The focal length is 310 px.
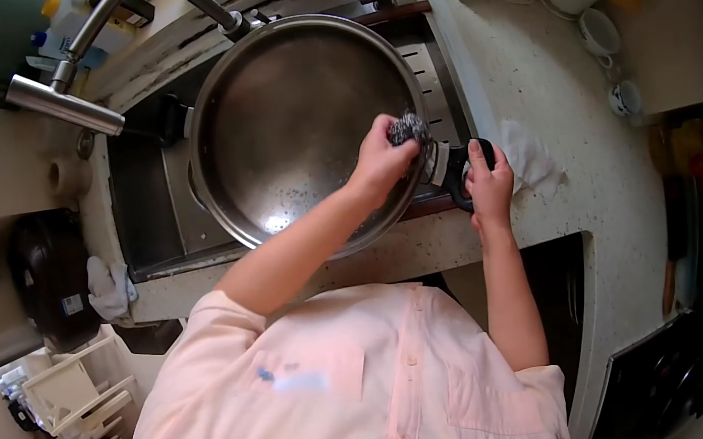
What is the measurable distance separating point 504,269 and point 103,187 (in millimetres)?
854

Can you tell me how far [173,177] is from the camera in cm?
79.5

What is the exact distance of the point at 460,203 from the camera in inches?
14.83

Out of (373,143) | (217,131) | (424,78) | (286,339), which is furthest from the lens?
(424,78)

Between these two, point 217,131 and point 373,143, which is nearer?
point 373,143

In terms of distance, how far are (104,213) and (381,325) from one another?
71.8 centimetres

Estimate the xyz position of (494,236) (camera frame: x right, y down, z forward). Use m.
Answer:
(0.168, 0.019, 0.336)

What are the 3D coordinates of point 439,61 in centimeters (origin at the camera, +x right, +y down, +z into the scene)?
(17.4, -30.2, 52.3)

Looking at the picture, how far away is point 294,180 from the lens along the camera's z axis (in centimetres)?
51.7

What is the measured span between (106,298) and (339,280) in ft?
1.90

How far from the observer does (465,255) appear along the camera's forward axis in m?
0.49

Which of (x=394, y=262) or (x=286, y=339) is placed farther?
(x=394, y=262)

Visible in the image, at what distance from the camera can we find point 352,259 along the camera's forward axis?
20.24 inches

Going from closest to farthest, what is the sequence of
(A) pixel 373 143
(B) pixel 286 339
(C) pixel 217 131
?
(B) pixel 286 339 < (A) pixel 373 143 < (C) pixel 217 131

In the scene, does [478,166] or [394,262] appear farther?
[394,262]

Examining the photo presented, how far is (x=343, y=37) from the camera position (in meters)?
0.37

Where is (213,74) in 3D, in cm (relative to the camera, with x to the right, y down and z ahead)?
(-20.7, -22.6, 40.5)

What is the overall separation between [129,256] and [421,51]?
2.630 feet

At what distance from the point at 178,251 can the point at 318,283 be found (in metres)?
0.51

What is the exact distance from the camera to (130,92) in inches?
21.73

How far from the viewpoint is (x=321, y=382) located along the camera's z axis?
230mm

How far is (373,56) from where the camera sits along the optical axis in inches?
14.86

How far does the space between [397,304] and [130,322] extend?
682 mm
